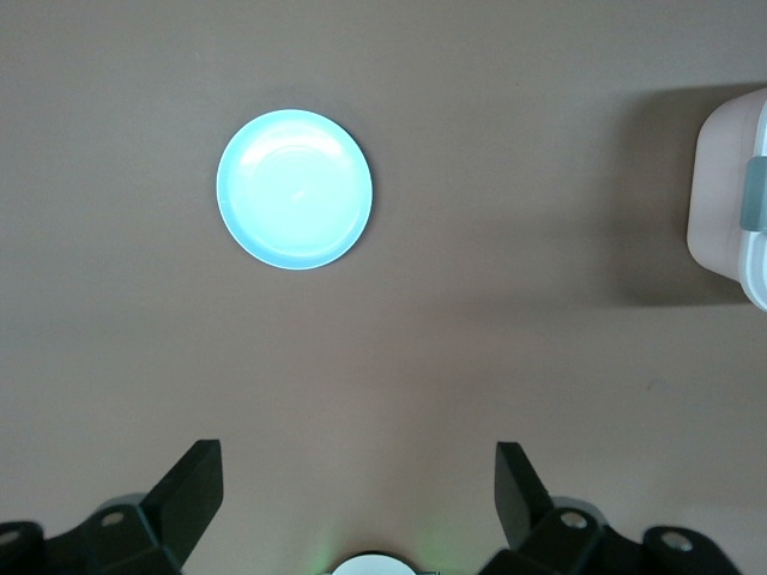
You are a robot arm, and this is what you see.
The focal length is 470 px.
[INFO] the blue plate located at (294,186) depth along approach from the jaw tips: 41 centimetres
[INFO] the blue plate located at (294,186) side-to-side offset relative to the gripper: 10 centimetres to the left
